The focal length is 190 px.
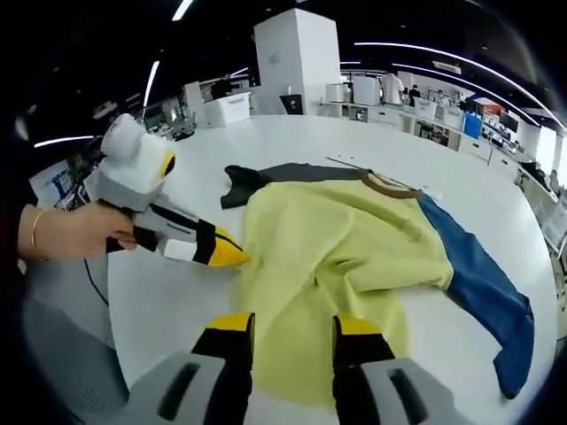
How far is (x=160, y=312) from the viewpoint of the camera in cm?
17.2

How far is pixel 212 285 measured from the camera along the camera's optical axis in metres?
0.201

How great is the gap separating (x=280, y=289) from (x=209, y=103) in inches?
58.50

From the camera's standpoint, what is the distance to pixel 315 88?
221.0 centimetres

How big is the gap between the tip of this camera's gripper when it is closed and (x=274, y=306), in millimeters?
61

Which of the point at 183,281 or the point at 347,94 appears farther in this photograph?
the point at 347,94

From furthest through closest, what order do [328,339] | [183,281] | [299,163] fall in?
[299,163]
[183,281]
[328,339]

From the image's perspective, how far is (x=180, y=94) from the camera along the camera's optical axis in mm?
3911

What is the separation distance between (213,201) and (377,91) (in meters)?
2.452

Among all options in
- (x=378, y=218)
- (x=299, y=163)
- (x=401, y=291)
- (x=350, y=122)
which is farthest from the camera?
(x=350, y=122)

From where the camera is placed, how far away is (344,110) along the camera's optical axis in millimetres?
2797

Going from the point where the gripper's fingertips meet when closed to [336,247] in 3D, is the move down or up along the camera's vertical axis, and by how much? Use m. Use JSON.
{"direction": "up", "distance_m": 0.031}

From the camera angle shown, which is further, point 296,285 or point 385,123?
point 385,123

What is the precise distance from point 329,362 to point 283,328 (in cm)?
5.4

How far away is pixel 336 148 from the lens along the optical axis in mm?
509

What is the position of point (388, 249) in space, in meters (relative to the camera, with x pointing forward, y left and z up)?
(0.213, -0.124, -0.028)

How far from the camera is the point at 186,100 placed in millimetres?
4046

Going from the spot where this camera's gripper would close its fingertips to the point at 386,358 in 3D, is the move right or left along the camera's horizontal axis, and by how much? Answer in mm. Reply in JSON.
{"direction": "right", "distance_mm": 31}

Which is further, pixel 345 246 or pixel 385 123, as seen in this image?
pixel 385 123

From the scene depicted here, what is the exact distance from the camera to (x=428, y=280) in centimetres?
16.1

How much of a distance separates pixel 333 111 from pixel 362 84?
994 mm

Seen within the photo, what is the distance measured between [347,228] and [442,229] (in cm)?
16.4

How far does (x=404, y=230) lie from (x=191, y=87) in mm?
6546

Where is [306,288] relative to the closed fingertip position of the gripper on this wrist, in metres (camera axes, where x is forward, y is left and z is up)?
(0.060, -0.005, -0.008)

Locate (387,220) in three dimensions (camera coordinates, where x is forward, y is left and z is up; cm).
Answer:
(25.3, -14.4, 1.1)

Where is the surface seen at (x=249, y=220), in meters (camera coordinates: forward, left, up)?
(0.284, 0.064, 0.012)

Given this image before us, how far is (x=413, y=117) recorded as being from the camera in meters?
1.472
